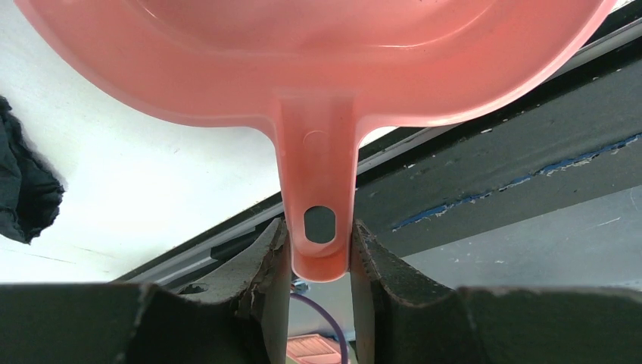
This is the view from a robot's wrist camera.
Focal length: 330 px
(1) How far does the surface at (479, 105) lie from the point of view of this shot?
Solution: 9.3 centimetres
(2) Find the depth of the surface at (93, 199).
Solution: 20.4 centimetres
(3) What is the distance between the camera and the surface at (82, 58)?
Solution: 8.2 centimetres
(4) Is the distance from the camera to the surface at (534, 215) greater than the distance to the surface at (596, 85)? Return a boolean.
Solution: True
(5) Estimate the camera's range to the surface at (93, 197).
Solution: 20.2 centimetres
(6) How far away from the viewer does the surface at (368, 58) sit?
Solution: 10.6 centimetres
